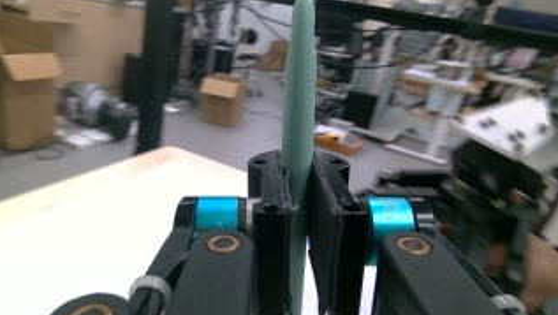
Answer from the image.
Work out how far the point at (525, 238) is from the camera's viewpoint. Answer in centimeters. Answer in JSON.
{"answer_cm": 27}
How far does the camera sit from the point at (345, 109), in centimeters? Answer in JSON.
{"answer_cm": 355}
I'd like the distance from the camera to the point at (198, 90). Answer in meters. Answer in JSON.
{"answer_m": 3.50}
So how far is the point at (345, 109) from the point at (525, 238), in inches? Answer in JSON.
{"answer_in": 132}
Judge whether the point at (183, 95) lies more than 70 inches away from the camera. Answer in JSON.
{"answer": true}
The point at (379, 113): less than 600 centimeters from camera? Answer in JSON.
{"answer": true}
